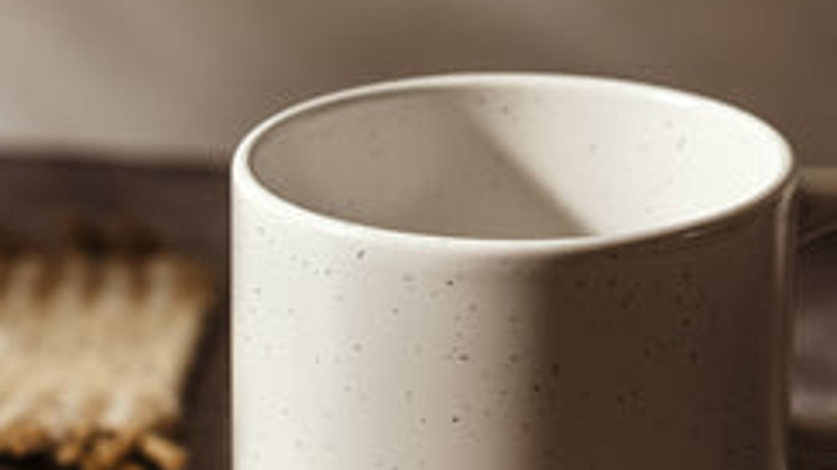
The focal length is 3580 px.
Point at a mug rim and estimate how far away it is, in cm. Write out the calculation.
Pixel: (512, 241)
Endpoints: (238, 159), (794, 173)
Apparent size = √((794 - 238)² + (173 - 159)²) = 556 px
True size ≈ 8.6 cm
Depth = focal length · true size / apparent size = 3580 · 8.6 / 556 = 55.4 cm
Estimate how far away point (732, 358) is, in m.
0.535
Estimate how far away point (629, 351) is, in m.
0.526
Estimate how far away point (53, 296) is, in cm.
75.6
